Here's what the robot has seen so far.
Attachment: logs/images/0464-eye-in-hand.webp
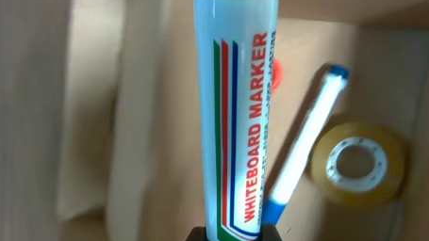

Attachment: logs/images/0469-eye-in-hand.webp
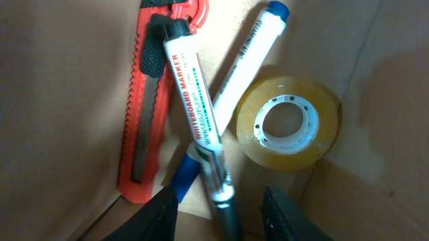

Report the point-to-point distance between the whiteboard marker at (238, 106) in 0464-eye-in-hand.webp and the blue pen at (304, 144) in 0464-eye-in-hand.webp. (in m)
~0.159 metres
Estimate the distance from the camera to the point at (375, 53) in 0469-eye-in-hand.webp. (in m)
~0.112 metres
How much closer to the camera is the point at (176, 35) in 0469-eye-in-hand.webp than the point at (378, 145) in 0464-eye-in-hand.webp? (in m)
0.089 metres
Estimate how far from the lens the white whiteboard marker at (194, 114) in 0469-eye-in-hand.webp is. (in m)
~0.109 metres
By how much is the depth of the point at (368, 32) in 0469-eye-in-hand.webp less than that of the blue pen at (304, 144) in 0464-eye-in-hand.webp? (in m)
0.088 metres
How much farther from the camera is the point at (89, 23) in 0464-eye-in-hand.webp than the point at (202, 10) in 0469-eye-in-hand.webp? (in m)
0.154 metres
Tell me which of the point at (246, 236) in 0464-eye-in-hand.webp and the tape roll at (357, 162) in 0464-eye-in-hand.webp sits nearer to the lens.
The point at (246, 236) in 0464-eye-in-hand.webp
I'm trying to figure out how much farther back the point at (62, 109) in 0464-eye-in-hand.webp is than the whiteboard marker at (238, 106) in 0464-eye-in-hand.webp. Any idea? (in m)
~0.232 metres
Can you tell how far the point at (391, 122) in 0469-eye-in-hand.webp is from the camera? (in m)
~0.094 metres
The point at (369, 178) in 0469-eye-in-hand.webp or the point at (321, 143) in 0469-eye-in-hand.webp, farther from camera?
The point at (321, 143) in 0469-eye-in-hand.webp
